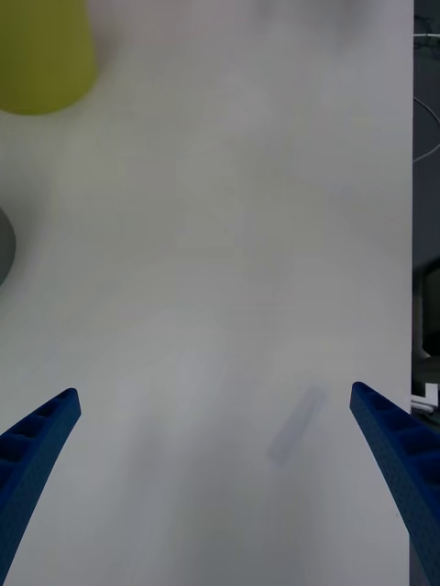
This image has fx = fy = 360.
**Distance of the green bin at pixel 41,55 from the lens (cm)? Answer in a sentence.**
From the viewpoint of this photo, the green bin at pixel 41,55 is 38.2cm away.

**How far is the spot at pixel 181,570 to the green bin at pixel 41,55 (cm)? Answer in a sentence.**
Taking depth into account, the spot at pixel 181,570 and the green bin at pixel 41,55 are 51.8cm apart.

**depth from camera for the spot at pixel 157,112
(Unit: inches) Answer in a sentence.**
The spot at pixel 157,112 sits 18.0in from the camera.

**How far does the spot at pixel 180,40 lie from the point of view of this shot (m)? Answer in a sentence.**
The camera is separated from the spot at pixel 180,40 by 0.502m.

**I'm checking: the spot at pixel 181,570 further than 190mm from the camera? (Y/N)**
Y

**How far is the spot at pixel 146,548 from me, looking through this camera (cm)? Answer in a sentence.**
Along the camera's viewing axis, the spot at pixel 146,548 is 30.0cm out.

